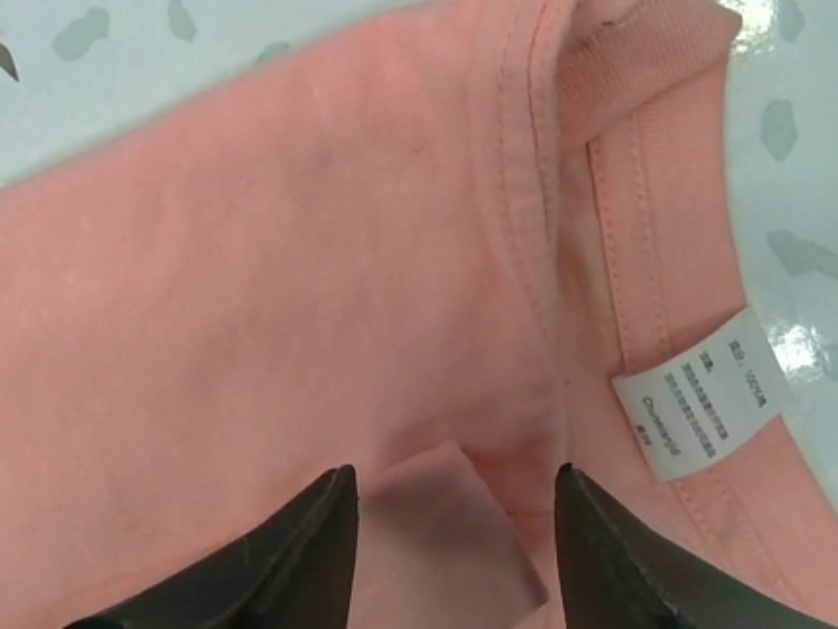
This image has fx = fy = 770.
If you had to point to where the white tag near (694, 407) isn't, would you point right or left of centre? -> Left
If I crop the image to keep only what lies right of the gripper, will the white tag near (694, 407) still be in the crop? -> Yes
